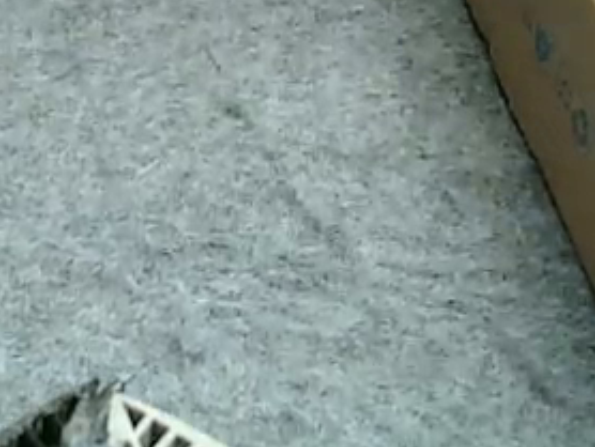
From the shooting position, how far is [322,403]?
0.197m

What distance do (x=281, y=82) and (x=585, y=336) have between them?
0.095 meters

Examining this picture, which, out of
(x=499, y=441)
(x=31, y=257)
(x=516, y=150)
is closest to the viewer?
(x=499, y=441)

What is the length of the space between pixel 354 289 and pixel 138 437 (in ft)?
0.333

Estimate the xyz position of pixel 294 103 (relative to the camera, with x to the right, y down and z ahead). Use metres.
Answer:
(-0.001, -0.030, 0.244)

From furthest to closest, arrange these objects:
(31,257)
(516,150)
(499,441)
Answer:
1. (516,150)
2. (31,257)
3. (499,441)

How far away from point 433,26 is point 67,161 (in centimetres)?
10.1

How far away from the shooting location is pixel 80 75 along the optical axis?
0.815 feet

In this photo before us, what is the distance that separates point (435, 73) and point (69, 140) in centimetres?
9.3

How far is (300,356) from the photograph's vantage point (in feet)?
0.666

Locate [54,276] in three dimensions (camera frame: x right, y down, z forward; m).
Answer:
(-0.055, 0.012, 0.213)

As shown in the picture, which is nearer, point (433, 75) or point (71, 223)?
point (71, 223)

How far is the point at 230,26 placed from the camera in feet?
0.850

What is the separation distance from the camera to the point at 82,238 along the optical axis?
0.219m

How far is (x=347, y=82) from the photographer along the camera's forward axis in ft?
0.815

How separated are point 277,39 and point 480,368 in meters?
0.103

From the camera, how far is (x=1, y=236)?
0.718 feet

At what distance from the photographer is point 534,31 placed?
22.1cm

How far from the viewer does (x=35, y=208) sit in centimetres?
22.4

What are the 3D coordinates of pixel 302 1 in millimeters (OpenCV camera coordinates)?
(1, -60, 265)

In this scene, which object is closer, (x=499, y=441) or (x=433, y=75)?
(x=499, y=441)
